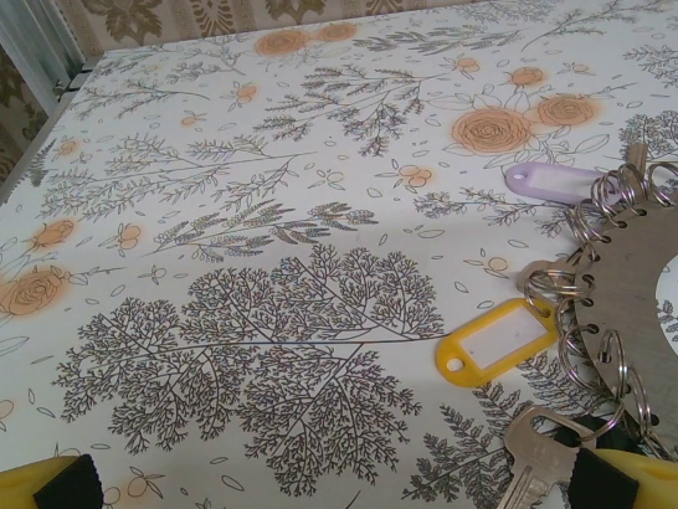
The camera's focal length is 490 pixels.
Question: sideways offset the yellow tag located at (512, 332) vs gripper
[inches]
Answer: right by 2.6

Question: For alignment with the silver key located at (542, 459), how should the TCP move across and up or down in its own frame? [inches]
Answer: right by 2.6, then down by 1.5

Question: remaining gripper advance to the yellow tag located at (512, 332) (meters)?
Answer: 0.085

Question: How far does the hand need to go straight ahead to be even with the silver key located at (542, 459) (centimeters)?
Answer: 4.3

